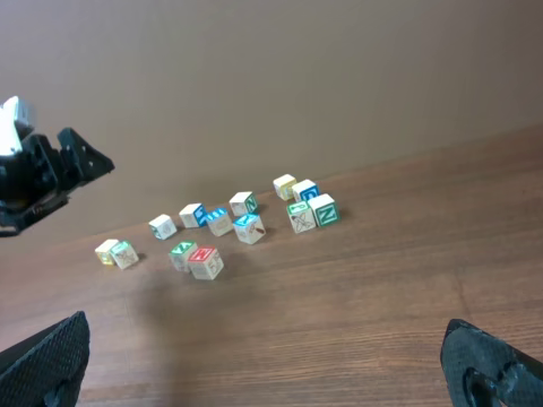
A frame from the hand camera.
1. I need to line up with the small wooden cube seen at column 205, row 260. How far sideways in centimetres? Use a full sentence.
The off-center distance of the small wooden cube seen at column 205, row 260 from the gripper centerline is 7.7 cm left.
2. The small wooden cube seen at column 205, row 260 — depth in centimetres? Use a full sentence.
Measured from the camera, the small wooden cube seen at column 205, row 260 is 45.4 cm away.
3. Q: lateral offset of the pale wooden cube seen at column 184, row 249 from the end effector's fingertips. Answer in centimetres. Use a full sentence.
The horizontal offset in the image from the tool tip to the pale wooden cube seen at column 184, row 249 is 11.1 cm left.
4. Given the gripper's current pointing direction, how far ahead of the fingertips is the pale wooden cube seen at column 184, row 249 in centimetres? Use a full sentence.
For the fingertips to be even with the pale wooden cube seen at column 184, row 249, the arm must advance 35.2 cm.
